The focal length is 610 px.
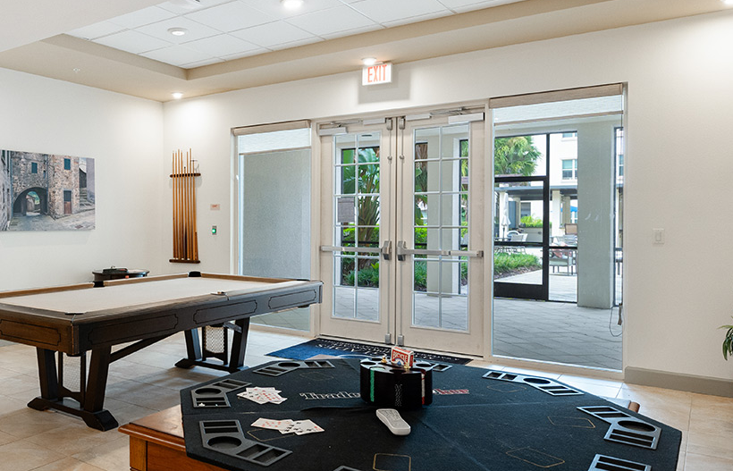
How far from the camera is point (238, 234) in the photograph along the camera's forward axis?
6999 mm

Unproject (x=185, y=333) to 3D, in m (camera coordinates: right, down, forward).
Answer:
(-1.58, 0.86, 5.13)

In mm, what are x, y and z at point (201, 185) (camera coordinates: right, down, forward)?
(-1976, -580, 7207)

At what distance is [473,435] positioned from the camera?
1355 mm

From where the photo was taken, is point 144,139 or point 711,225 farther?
point 144,139

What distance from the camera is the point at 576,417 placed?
1497mm

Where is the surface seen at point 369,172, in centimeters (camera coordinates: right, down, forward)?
(2, -62, 618)

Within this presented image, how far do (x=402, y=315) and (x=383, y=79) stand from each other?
7.44ft

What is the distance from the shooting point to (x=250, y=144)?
694cm

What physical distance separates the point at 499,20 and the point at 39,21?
126 inches

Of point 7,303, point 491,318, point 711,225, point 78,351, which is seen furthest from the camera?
point 491,318

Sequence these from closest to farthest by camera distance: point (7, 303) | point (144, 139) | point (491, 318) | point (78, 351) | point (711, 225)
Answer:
point (78, 351) < point (7, 303) < point (711, 225) < point (491, 318) < point (144, 139)

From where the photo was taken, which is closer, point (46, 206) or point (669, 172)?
point (669, 172)

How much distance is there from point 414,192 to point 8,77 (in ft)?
13.5

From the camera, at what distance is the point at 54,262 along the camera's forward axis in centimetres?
627

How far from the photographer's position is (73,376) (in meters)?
4.69

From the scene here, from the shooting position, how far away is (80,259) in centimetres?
653

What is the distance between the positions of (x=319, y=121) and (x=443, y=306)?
2316mm

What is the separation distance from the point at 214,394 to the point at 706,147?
4.27 m

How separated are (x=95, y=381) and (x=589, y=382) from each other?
361 centimetres

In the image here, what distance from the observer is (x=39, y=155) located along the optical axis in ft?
20.2

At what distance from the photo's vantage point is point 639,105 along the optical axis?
4826 millimetres

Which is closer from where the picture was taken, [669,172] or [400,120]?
[669,172]
